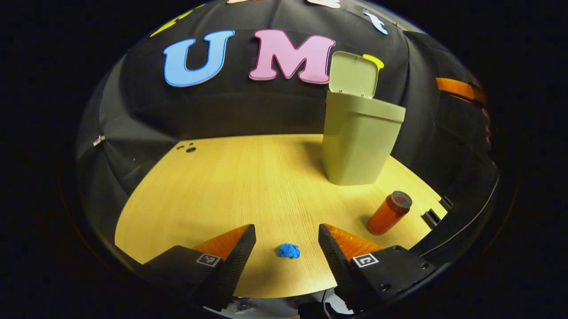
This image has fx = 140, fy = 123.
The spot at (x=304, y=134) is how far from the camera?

roughly 73.0 cm

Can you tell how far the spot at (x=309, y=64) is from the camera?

roughly 44.9 cm

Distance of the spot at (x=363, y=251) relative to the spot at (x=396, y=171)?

roughly 56.5 cm

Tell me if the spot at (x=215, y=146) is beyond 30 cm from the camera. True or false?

true

